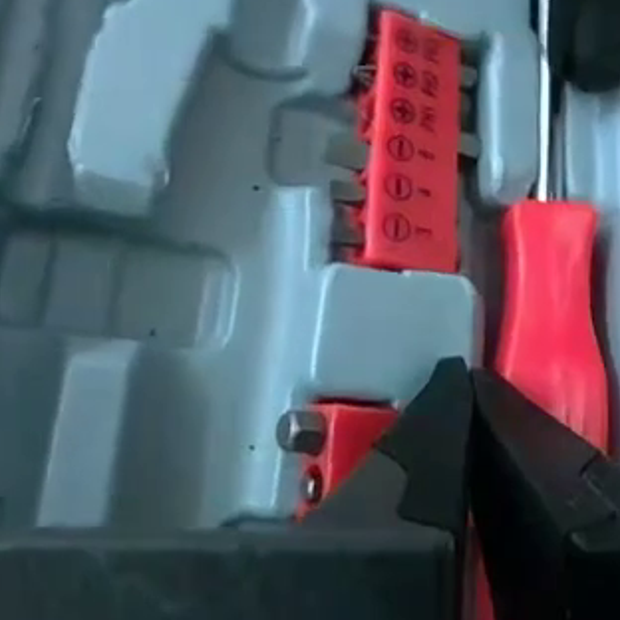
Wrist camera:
### Looking at the bit holder at 408,138, how wide is it?
roughly 1.8cm

### Quick one: depth of the red screwdriver at 551,328?
roughly 11.1cm

